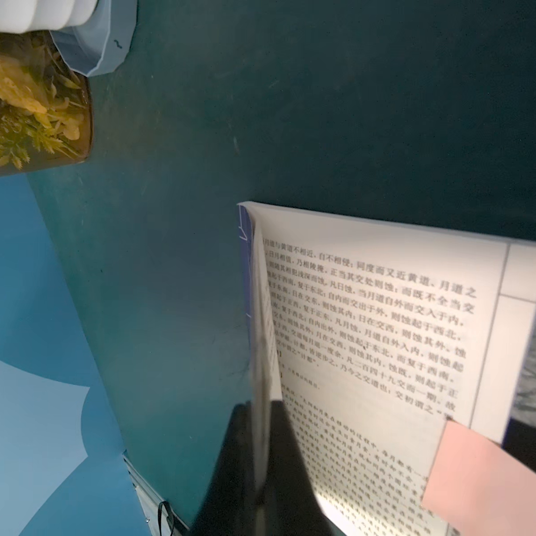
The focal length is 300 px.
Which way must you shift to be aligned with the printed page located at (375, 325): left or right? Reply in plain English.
To grasp the printed page located at (375, 325), the jaws have to slide right.

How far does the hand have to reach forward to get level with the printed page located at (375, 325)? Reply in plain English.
The gripper's remaining advance to be level with the printed page located at (375, 325) is 0.044 meters.

